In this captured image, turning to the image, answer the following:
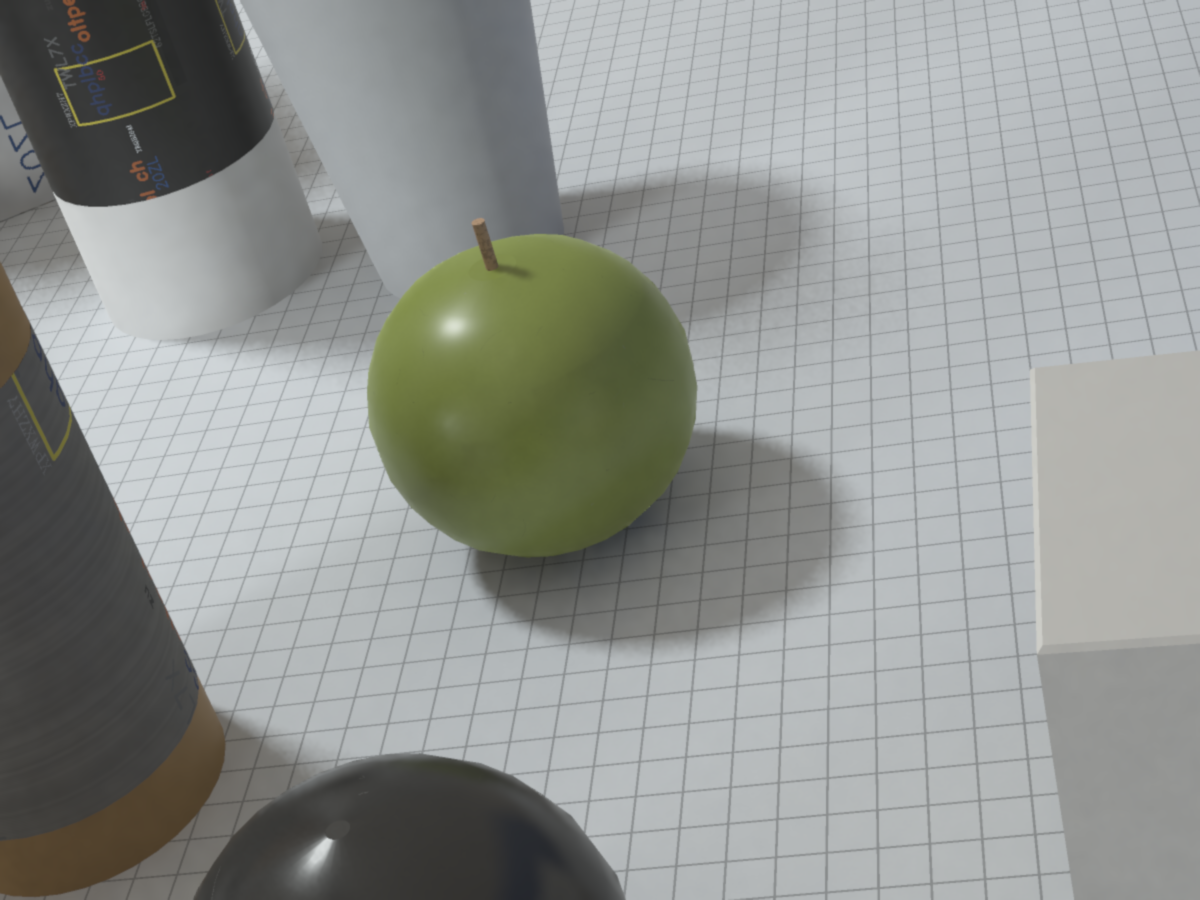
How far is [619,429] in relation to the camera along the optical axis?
1.228ft

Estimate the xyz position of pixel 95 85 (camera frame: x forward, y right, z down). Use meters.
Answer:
(0.477, -0.119, -0.086)

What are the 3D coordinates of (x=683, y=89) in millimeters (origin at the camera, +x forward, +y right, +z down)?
(566, 23, -101)

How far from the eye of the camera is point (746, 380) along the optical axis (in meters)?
0.44

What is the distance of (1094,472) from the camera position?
277 mm

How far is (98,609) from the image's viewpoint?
343 mm

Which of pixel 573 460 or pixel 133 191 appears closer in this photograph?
pixel 573 460

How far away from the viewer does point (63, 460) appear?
33.4 cm

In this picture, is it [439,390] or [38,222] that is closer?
[439,390]

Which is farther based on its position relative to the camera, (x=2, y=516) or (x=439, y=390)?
(x=439, y=390)

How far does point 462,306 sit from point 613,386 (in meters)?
0.03

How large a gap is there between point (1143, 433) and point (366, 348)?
0.820 ft

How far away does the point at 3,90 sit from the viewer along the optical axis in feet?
1.92

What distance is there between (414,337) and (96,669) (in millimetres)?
85

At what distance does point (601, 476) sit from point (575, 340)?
2.6cm

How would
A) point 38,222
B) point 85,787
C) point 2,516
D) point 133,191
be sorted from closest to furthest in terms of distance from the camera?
point 2,516, point 85,787, point 133,191, point 38,222

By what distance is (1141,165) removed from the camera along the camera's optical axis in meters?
0.47

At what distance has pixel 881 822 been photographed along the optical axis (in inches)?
12.96

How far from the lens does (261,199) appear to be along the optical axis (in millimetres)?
510

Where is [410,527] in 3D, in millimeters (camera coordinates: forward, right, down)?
(427, -40, 16)

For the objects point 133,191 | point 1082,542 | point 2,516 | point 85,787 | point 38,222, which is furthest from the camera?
point 38,222

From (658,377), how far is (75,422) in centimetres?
10.7

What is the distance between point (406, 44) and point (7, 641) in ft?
0.59
